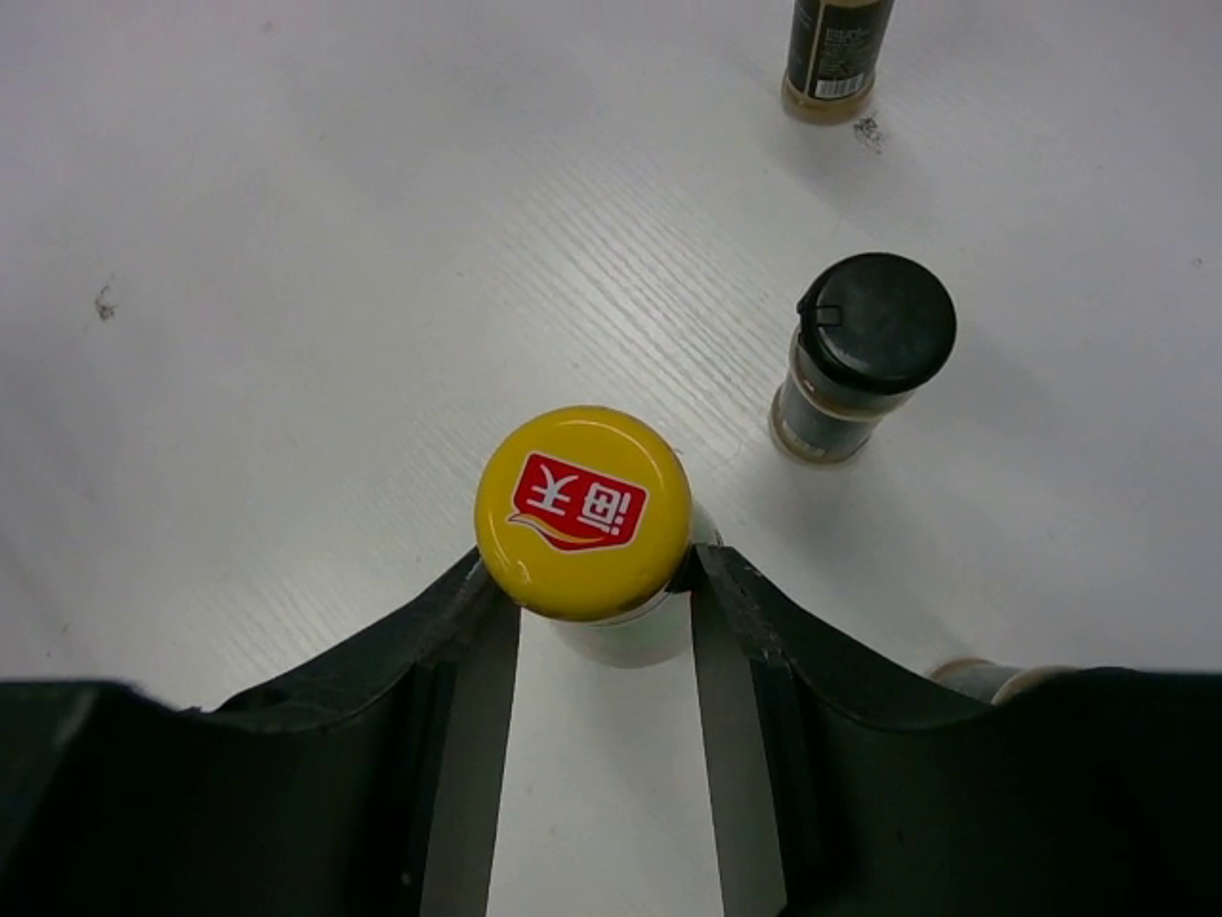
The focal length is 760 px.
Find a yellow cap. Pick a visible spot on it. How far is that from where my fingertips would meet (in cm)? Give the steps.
Where the fingertips would meet: at (604, 561), depth ≈ 14.9 cm
Yellow cap: at (583, 501), depth ≈ 11.1 cm
Ahead = object depth − fingertip depth = 11.1 − 14.9 = -3.8 cm
Right of the fingertips ≈ -0.3 cm
Down from the fingertips ≈ -1.4 cm
Distance = √(ahead² + right² + down²) = √((-3.8)² + (-0.3)² + (-1.4)²) = 4.1 cm
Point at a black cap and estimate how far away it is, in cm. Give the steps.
Pixel: (875, 314)
Opposite edges: (800, 324), (955, 324)
Span in the image = 955 − 800 = 155 px
Real span ≈ 4.0 cm
Distance = focal length × real span / span in the image = 760 × 4.0 / 155 = 19.6 cm
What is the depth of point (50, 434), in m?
0.335
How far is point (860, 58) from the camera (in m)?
0.293
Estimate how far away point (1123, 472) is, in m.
0.281
